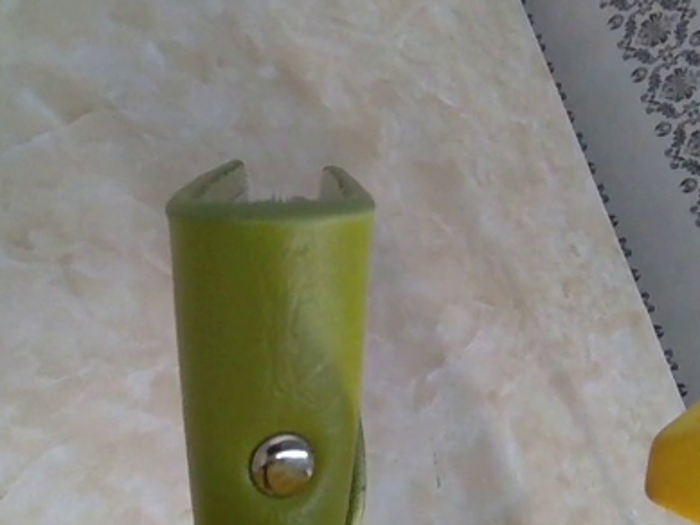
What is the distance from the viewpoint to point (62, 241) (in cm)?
31.7

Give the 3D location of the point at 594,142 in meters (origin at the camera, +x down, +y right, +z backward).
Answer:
(-0.120, 0.247, -0.771)

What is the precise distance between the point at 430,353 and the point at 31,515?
10.36 inches

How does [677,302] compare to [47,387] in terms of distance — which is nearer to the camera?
[47,387]

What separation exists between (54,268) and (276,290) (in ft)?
0.93

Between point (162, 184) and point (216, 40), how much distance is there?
0.12 metres

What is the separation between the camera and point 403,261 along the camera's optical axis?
1.544ft

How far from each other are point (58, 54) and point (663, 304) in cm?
60.2

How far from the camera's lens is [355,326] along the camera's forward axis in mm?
63

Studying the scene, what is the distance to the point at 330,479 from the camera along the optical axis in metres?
0.06

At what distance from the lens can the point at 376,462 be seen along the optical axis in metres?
0.39

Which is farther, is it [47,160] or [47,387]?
[47,160]

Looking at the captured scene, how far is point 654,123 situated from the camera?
73.1 cm

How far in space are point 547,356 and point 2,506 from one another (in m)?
0.39

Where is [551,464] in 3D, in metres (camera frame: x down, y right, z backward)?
(0.137, 0.135, -0.486)

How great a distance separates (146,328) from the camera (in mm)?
328

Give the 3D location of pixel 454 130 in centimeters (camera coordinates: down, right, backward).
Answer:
(-10.1, 7.9, -57.1)

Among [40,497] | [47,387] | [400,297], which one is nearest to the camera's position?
[40,497]

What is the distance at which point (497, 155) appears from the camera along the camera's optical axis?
0.60 m

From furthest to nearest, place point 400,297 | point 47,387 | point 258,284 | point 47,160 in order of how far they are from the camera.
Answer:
point 400,297 > point 47,160 > point 47,387 > point 258,284

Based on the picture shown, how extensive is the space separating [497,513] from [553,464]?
0.241ft

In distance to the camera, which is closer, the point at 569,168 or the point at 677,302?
the point at 569,168

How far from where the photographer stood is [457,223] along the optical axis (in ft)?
1.72
